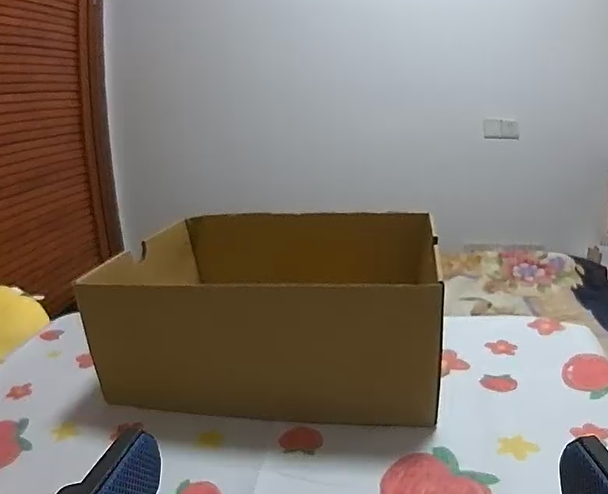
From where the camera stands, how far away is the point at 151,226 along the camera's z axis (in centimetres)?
249.6

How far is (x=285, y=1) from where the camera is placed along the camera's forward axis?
2073 millimetres

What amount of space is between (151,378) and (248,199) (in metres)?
2.014

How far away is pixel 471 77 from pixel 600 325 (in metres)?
1.418

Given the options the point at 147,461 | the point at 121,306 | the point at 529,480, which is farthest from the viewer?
the point at 121,306

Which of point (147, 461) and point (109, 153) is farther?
point (109, 153)

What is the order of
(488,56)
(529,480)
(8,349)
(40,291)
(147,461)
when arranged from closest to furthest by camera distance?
(147,461) < (529,480) < (8,349) < (40,291) < (488,56)

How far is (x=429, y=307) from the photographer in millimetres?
321

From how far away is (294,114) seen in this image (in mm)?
2219

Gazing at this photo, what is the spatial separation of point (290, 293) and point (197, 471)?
15.1 cm

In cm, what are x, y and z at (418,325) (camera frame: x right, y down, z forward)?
(8.0, 5.4, 32.6)

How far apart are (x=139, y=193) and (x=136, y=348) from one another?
2232mm

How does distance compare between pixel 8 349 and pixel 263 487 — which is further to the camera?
pixel 8 349

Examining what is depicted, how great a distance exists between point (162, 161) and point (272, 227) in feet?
6.512

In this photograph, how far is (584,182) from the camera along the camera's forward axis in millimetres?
2060

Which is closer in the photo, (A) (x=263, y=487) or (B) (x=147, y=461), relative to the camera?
(B) (x=147, y=461)

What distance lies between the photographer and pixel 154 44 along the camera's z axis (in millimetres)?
2222

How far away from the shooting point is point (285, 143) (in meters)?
2.264

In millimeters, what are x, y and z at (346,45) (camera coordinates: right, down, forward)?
(178, -939, 2091)

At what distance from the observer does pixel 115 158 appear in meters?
2.425

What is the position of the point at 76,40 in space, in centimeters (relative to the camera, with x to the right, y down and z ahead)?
(-69.8, -63.4, 124.8)

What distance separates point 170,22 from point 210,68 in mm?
345

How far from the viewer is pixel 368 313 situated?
33.0 centimetres
